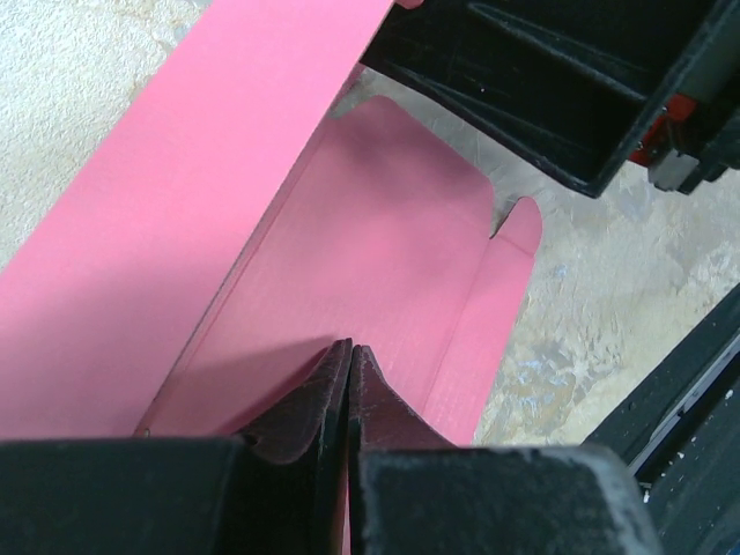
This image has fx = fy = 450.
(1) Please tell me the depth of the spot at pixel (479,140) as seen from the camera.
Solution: About 194 millimeters.
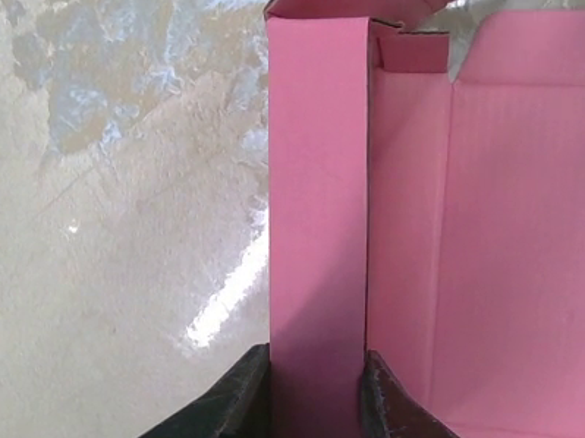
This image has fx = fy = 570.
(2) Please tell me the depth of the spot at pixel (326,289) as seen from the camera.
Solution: About 123 millimeters.
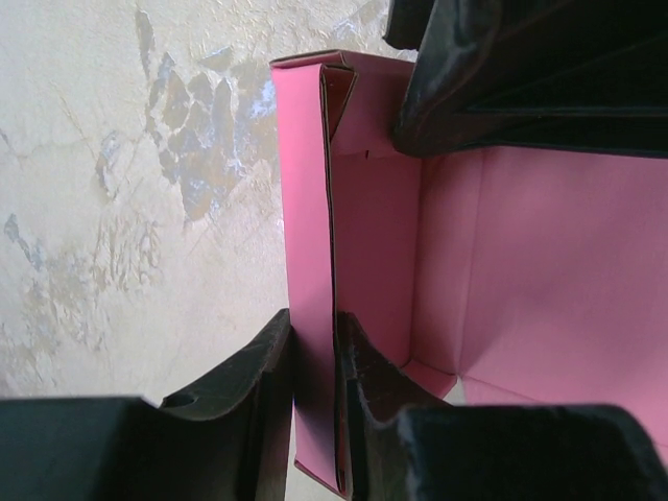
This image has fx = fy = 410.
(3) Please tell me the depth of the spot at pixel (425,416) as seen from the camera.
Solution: About 33 millimeters.
